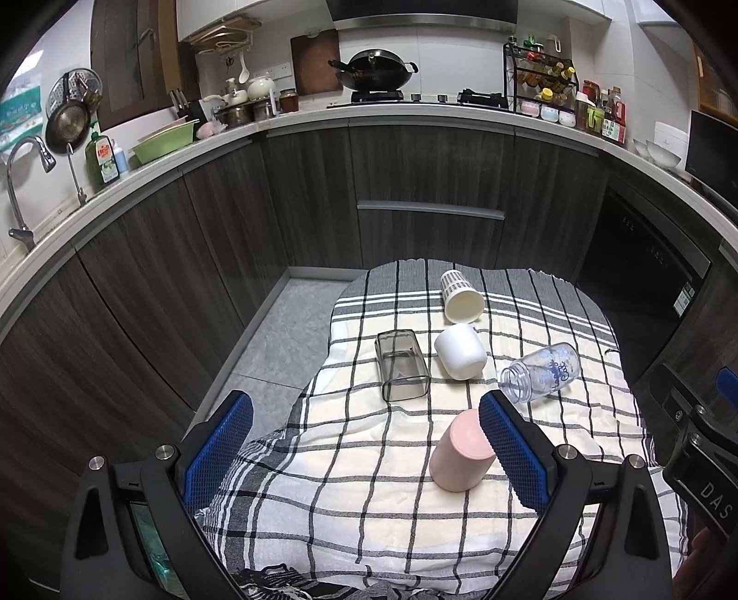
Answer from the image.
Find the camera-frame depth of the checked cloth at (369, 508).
Maybe 0.279 m.
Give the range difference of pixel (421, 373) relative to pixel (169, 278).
Close to -0.249 m.
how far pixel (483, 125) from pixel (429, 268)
Around 0.605 m.
